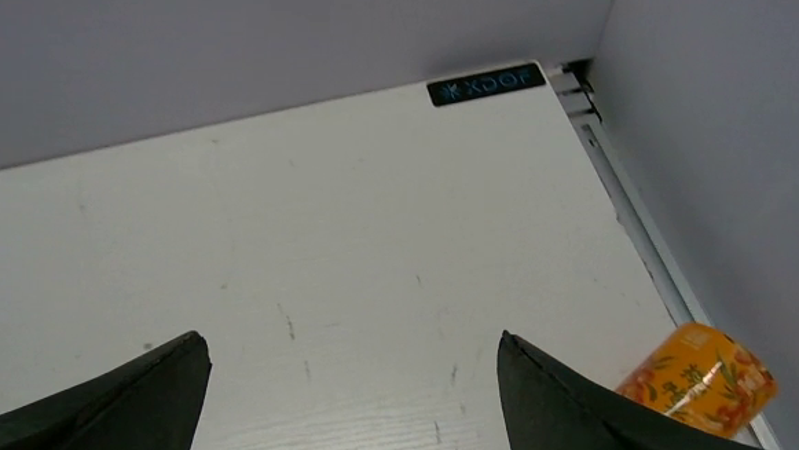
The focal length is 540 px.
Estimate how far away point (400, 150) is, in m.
0.485
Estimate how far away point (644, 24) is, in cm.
44.7
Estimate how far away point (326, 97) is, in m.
0.515
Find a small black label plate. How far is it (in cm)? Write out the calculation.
Position in the image: (446, 92)
Edge pixels: (431, 95), (540, 73)
Span in pixels = sqrt((540 - 431)^2 + (95 - 73)^2) = 111 px
True span: about 10.8 cm
Depth = focal length * true span / span in pixels = 540 * 10.8 / 111 = 52.5 cm
